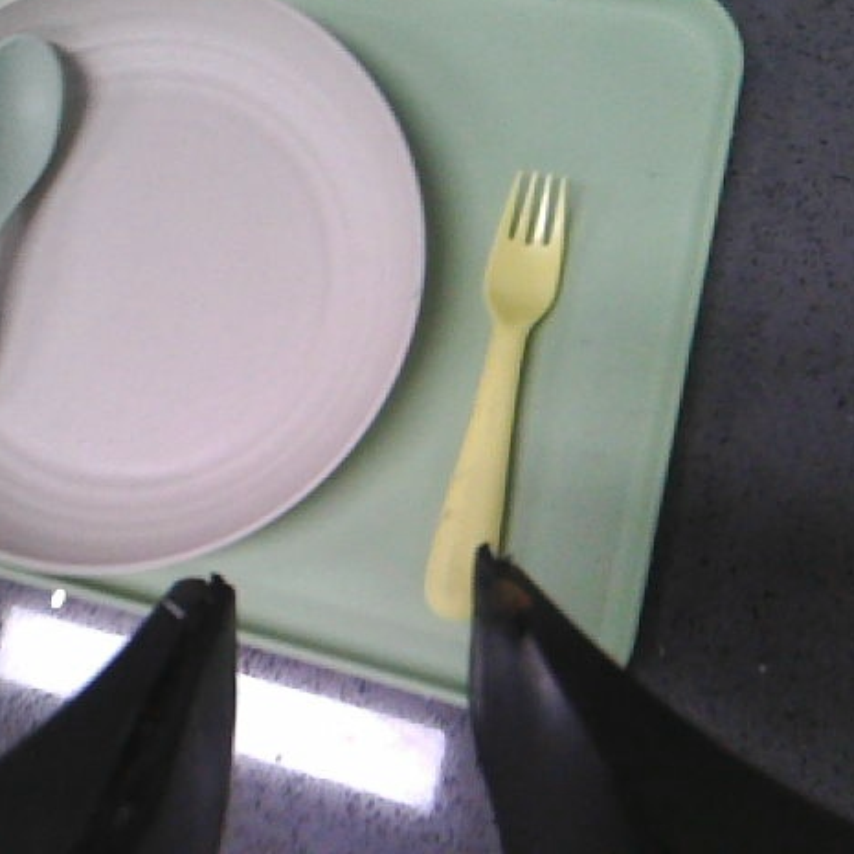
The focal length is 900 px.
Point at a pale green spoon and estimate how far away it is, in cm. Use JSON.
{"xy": [24, 92], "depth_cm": 35.2}
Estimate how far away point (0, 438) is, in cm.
34.4
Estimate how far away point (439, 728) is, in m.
0.30
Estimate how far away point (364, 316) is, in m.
0.33
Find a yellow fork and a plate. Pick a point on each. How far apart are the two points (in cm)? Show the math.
Yellow fork: pixel (522, 283), depth ≈ 31.8 cm
Plate: pixel (215, 258), depth ≈ 34.2 cm
Difference in the image plane ≈ 11.2 cm
Depth difference = 34.2 - 31.8 = 2.4 cm
Distance = √(difference in the image plane² + depth difference²) = √(11.2² + 2.4²) = 11.5 cm
